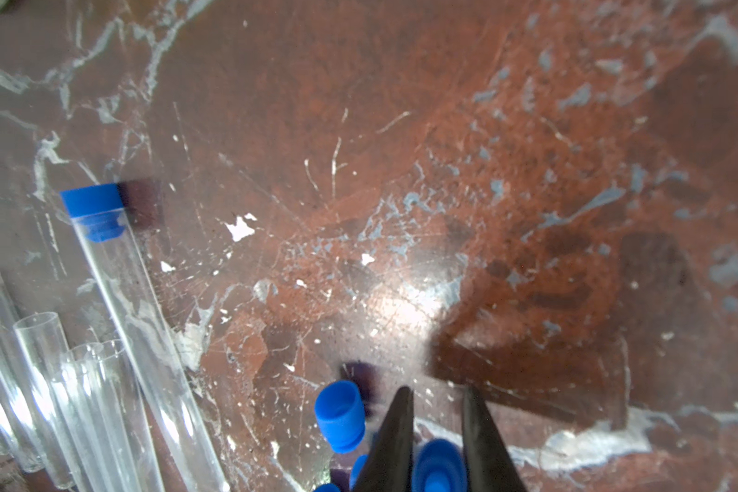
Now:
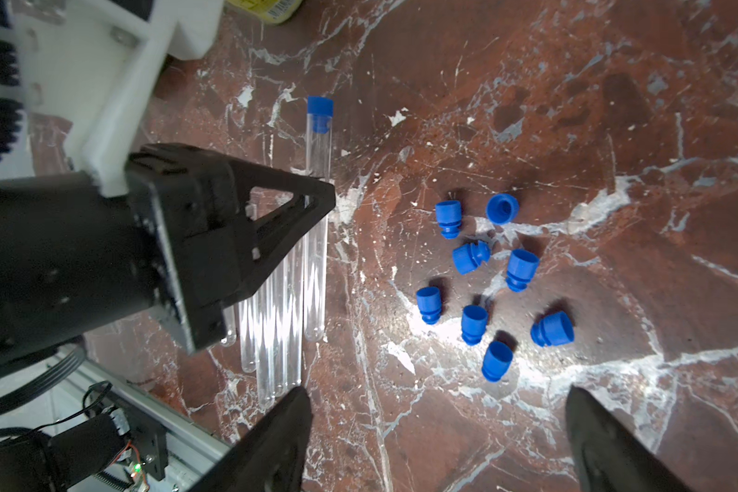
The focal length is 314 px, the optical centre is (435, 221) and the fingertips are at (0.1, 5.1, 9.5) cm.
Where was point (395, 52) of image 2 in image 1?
[215, 107]
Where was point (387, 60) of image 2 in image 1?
[204, 120]
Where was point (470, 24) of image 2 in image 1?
[350, 74]
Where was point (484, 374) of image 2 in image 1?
out of view
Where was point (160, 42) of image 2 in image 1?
out of view
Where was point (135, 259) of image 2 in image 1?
out of view
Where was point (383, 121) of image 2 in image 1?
[217, 230]
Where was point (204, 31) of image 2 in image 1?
out of view
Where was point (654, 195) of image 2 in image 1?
[696, 450]
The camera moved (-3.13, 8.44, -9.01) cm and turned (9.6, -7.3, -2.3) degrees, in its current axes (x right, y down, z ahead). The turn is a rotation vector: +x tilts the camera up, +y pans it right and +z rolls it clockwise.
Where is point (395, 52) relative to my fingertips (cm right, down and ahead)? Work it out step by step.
Same point in image 1: (215, 107)
Lens distortion: small
Without the rotation = (215, 107) rotated by (-9.6, 7.3, 2.3) degrees = (281, 163)
Shift in x = 281 - 395 = -114 px
Pixels from centre = 281 - 435 = -154 px
Depth = (focal length * move right - pixels from centre * move ahead) / shift = (314 * (-3.13) - (-154) * (-9.01)) / (-114) = (-982.82 - 1387.54) / (-114) = -2370.36 / (-114) = 20.8 cm
Right of the camera ~ -2.6 cm
Down from the camera ~ -10.4 cm
From the fingertips = (right, down, depth) - fingertips = (-2.6, -10.4, 20.8) - (0.1, 5.1, 9.5) = (-2.7, -15.5, 11.3) cm
Between the fingers? no
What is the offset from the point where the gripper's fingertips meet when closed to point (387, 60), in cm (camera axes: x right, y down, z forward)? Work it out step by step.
Same point in image 1: (204, 120)
Lens distortion: small
Without the rotation = (204, 120) rotated by (-9.6, 7.3, 2.3) degrees = (271, 174)
Shift in x = 271 - 387 = -116 px
Pixels from centre = 271 - 435 = -164 px
Depth = (focal length * move right - pixels from centre * move ahead) / shift = (314 * (-3.13) - (-164) * (-9.01)) / (-116) = (-982.82 - 1477.64) / (-116) = -2460.46 / (-116) = 21.2 cm
Right of the camera ~ -3.2 cm
Down from the camera ~ -10.1 cm
From the fingertips = (right, down, depth) - fingertips = (-3.2, -10.1, 21.2) - (0.1, 5.1, 9.5) = (-3.3, -15.2, 11.7) cm
Between the fingers? no
